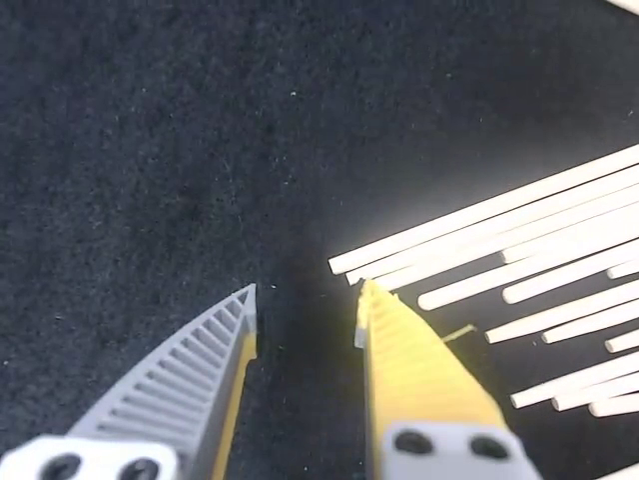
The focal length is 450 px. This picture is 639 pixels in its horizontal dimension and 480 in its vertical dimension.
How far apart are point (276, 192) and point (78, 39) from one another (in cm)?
7.6

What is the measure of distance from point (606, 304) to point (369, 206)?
0.09 metres

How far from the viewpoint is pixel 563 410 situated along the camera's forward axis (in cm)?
15.6

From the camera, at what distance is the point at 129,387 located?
91 mm

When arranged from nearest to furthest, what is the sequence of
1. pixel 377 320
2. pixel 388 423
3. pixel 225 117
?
pixel 388 423, pixel 377 320, pixel 225 117

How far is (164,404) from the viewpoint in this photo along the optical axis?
0.286ft

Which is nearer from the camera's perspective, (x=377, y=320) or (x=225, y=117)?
(x=377, y=320)

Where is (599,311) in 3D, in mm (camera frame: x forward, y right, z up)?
(155, 99, -26)

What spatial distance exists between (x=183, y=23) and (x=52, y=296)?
94 mm

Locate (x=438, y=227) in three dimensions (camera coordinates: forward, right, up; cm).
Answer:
(15.0, 4.3, 0.2)

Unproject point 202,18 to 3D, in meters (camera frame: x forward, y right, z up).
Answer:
(0.141, -0.033, 0.066)

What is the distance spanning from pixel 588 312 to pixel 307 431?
0.10 m

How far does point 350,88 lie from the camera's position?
5.74 inches

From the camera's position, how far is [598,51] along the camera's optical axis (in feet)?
0.50

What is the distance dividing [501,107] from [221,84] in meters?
0.09

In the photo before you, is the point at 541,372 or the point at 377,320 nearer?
the point at 377,320

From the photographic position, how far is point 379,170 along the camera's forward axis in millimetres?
148

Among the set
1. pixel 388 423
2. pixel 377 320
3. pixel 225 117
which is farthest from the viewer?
pixel 225 117

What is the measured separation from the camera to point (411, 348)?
0.10 metres

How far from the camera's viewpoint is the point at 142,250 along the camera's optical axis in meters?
0.14

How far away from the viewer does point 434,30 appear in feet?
0.48

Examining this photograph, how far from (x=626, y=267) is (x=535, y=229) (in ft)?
0.11

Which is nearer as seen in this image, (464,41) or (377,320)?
(377,320)
